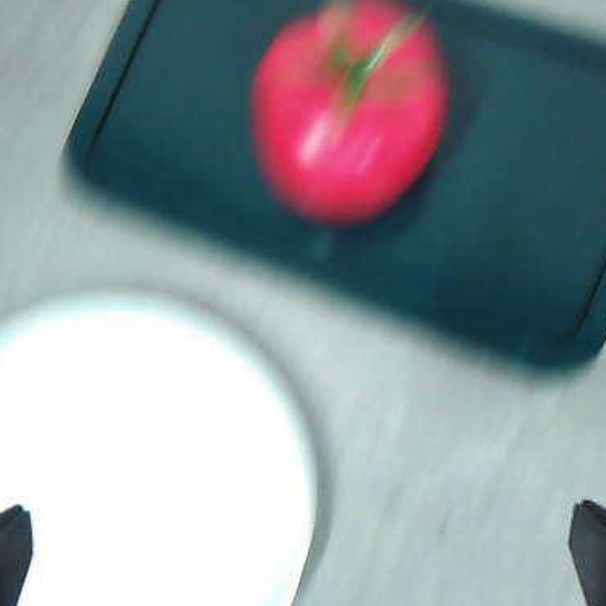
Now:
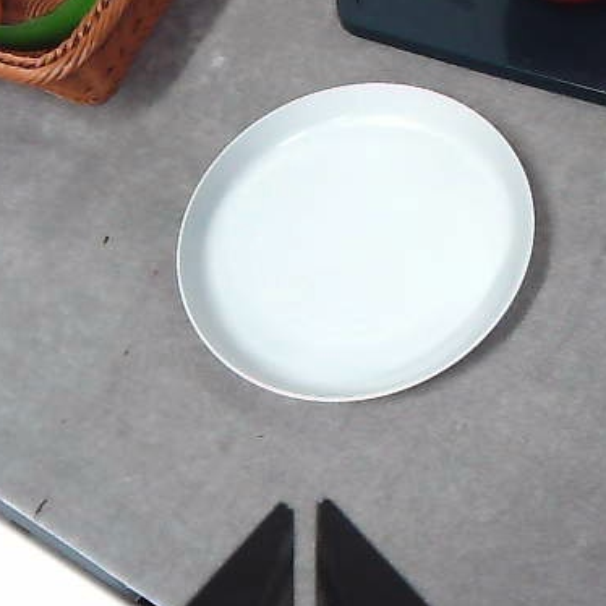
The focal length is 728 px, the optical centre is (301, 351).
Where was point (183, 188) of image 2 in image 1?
out of view
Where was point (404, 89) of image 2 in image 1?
[155, 310]
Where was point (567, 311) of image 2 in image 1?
[349, 591]
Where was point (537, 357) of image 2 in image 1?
out of view
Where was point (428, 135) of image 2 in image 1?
[190, 362]
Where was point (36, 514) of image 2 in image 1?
out of view
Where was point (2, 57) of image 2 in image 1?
out of view
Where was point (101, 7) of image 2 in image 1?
out of view
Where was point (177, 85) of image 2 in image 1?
out of view
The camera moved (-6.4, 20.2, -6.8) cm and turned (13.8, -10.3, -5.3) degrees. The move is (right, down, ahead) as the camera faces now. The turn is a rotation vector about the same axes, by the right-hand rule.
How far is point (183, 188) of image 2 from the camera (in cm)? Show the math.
In image 1: out of view, so can't triangulate
Estimated depth ≈ 43.5 cm
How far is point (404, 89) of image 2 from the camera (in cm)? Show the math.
In image 1: (155, 310)
Lens distortion: small
Corrected for the turn = (155, 310) rotated by (-13.8, 10.3, 5.3) degrees = (283, 479)
Shift in y = 479 - 89 = 390 px
Pixels from centre = 479 - 351 = 128 px
Depth = (focal length × move down - pixels from centre × move ahead) / shift = (728 × 20.2 - 128 × (-6.8)) / 390 = (14705.6 - (-870.4)) / 390 = 15576 / 390 = 39.9 cm
